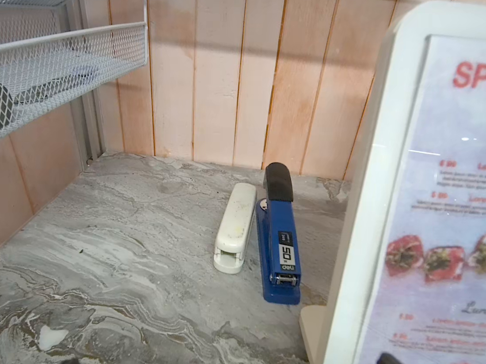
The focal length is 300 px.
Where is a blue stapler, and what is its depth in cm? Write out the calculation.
Position in the image: (274, 209)
Edge pixels: (270, 163), (284, 304)
Size in the image = sqrt((284 - 270)^2 + (304 - 163)^2) = 142 px
Actual size: about 14.5 cm
Distance = focal length * actual size / size in the image = 300 * 14.5 / 142 = 30.6 cm
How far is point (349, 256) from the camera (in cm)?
12.8
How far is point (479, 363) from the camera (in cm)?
13.9
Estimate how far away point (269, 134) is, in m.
0.454
